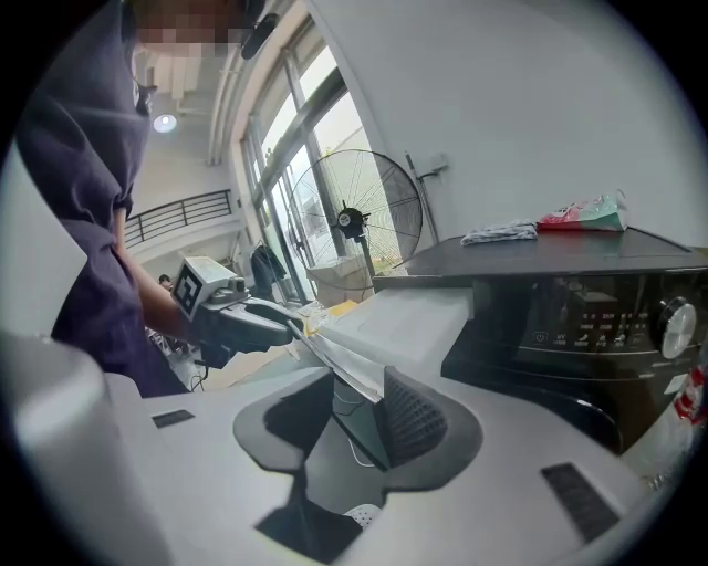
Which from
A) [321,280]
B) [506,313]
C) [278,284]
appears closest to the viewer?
[506,313]

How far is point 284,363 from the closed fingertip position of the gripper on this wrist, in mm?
1802

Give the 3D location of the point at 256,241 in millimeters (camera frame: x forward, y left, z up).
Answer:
(3499, 2303, 1008)

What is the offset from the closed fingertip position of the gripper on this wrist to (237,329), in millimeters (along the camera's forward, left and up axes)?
(81, 146, -6)

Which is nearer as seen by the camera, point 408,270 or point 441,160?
point 408,270

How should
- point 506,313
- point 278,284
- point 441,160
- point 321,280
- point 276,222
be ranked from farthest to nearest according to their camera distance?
1. point 278,284
2. point 276,222
3. point 321,280
4. point 441,160
5. point 506,313

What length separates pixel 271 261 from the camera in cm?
298.6

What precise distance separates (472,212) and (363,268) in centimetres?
97.3

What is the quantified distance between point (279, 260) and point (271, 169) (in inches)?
68.67

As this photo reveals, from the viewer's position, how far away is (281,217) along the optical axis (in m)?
2.807

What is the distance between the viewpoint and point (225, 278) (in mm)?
220

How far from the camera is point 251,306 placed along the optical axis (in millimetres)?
234

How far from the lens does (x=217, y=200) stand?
11.841ft

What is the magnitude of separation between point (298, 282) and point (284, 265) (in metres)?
0.510

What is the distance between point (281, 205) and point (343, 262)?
213.5 cm

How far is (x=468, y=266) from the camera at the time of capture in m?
0.226

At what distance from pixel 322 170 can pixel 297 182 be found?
0.554 meters

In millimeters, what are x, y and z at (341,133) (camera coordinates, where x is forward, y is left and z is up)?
(1380, 144, 1574)

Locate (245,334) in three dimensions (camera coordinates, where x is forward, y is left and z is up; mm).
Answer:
(190, 143, -64)

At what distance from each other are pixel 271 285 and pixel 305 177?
217.1 cm

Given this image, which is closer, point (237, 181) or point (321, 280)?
point (321, 280)

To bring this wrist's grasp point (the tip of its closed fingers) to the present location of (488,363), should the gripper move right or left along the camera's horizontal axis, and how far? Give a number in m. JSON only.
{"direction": "right", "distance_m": 0.206}

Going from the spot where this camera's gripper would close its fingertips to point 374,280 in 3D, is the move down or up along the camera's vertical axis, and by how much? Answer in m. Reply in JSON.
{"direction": "up", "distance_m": 0.063}

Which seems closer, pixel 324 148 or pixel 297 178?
pixel 324 148

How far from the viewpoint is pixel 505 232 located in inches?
12.12

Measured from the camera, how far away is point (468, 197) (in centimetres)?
71.0

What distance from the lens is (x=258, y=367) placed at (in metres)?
1.628
